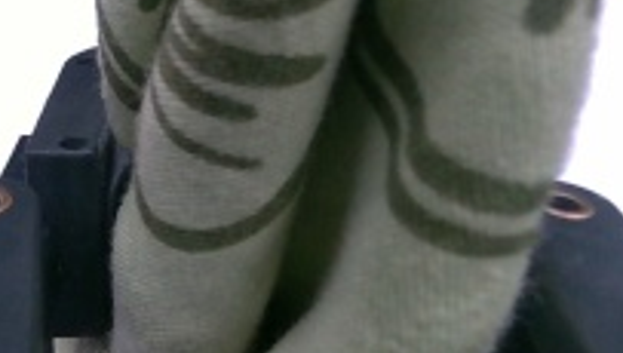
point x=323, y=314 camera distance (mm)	66
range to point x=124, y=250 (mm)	70
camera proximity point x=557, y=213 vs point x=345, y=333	point x=345, y=333
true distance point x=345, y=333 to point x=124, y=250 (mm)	25
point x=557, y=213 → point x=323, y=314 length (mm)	34
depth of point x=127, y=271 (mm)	71
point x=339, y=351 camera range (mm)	64
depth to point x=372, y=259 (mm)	62
